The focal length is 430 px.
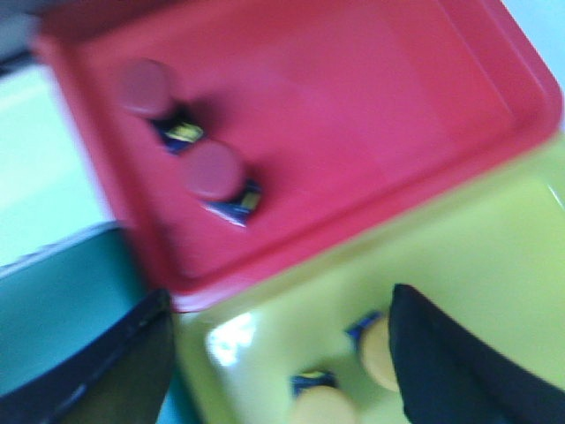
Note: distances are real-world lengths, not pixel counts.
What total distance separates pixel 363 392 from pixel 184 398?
0.416 ft

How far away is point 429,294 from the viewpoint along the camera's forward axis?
0.32 m

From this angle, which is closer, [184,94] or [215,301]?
[215,301]

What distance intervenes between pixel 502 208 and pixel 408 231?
0.07 meters

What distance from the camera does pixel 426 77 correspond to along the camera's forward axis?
351 mm

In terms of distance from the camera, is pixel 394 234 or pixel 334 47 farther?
pixel 334 47

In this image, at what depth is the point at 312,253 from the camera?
29.2cm

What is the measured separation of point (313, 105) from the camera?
1.148 feet

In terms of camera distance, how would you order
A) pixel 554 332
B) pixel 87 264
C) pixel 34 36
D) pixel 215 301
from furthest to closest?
1. pixel 34 36
2. pixel 554 332
3. pixel 215 301
4. pixel 87 264

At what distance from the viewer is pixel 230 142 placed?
34.4cm

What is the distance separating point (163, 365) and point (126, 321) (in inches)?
0.67

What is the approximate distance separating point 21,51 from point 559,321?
1.496 feet

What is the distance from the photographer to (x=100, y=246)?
25.6 centimetres

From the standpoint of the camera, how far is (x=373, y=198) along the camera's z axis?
33.0 centimetres

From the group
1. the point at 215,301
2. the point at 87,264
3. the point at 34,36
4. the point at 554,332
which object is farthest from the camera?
the point at 34,36

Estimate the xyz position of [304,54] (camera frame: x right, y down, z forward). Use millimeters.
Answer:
(20, -121, 360)

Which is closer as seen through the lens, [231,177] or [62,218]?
[231,177]

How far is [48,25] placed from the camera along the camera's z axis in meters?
0.33

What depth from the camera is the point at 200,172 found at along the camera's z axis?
25.8 cm

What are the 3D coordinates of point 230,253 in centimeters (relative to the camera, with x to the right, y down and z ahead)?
(-3.6, 3.9, 32.3)

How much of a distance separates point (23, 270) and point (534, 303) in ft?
1.10

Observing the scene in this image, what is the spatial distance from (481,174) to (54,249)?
282 millimetres

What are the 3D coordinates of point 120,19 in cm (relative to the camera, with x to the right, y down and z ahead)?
(-12.8, -14.6, 35.2)
